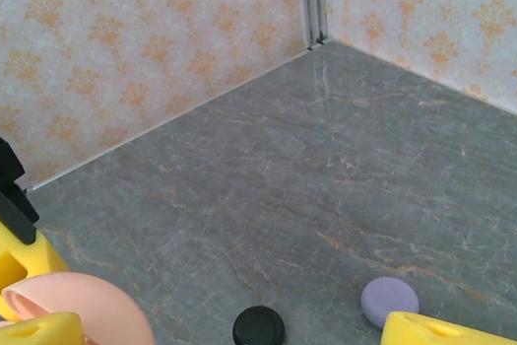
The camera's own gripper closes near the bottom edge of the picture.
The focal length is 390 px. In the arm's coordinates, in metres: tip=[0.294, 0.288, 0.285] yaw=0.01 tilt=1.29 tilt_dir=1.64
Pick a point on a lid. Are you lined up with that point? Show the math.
Lid: at (100, 321)
Going straight down, the gripper lands: below the image
Offset right in the image ≈ -0.034 m
Offset up in the image ≈ 0.004 m
Image right, in the arm's axes = (cos(yaw), sin(yaw)) = (cos(0.01), sin(0.01)) = (1.000, 0.010)
Image up, in the arm's axes = (-sin(yaw), cos(yaw)) = (-0.010, 1.000)
Move = offset right * image right + offset up * image up = -0.034 * (1.000, 0.010) + 0.004 * (-0.010, 1.000) = (-0.034, 0.004) m
Goal = tip + move = (0.294, 0.288) + (-0.034, 0.004) = (0.260, 0.292) m
Length of the move = sqrt((-0.034)^2 + 0.004^2) = 0.034 m
Lined up (within 0.02 m)? 0.034 >= 0.02, so no
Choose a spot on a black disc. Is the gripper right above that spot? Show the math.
Black disc: at (259, 331)
Going straight down, the gripper lands: below the image
Offset right in the image ≈ -0.030 m
Offset up in the image ≈ 0.124 m
Image right, in the arm's axes = (cos(yaw), sin(yaw)) = (cos(0.01), sin(0.01)) = (1.000, 0.010)
Image up, in the arm's axes = (-sin(yaw), cos(yaw)) = (-0.010, 1.000)
Move = offset right * image right + offset up * image up = -0.030 * (1.000, 0.010) + 0.124 * (-0.010, 1.000) = (-0.031, 0.124) m
Goal = tip + move = (0.294, 0.288) + (-0.031, 0.124) = (0.263, 0.412) m
Length of the move = sqrt((-0.031)^2 + 0.124^2) = 0.128 m
Lined up (within 0.02 m)? 0.128 >= 0.02, so no
